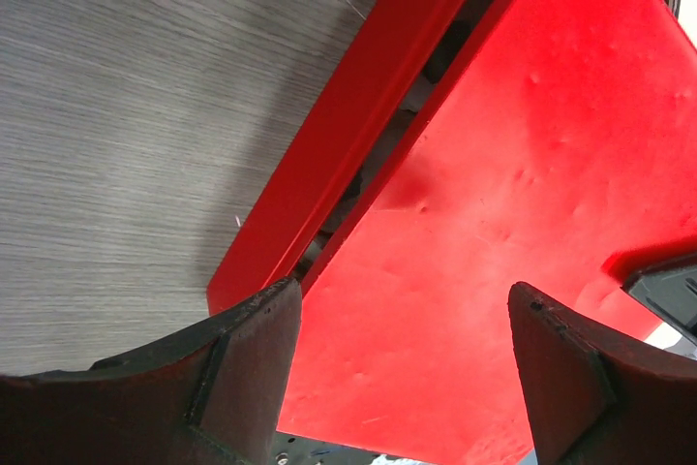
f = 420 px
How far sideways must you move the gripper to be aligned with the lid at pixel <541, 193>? 5.9 cm right
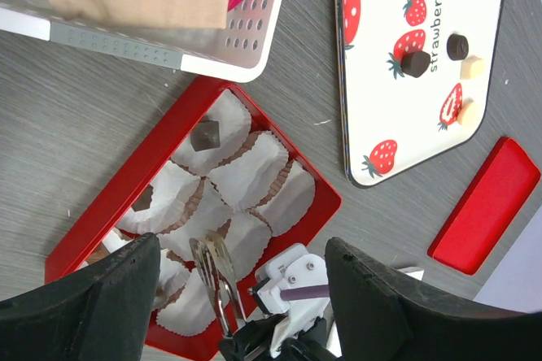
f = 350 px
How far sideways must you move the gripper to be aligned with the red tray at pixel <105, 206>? 12.2 cm left
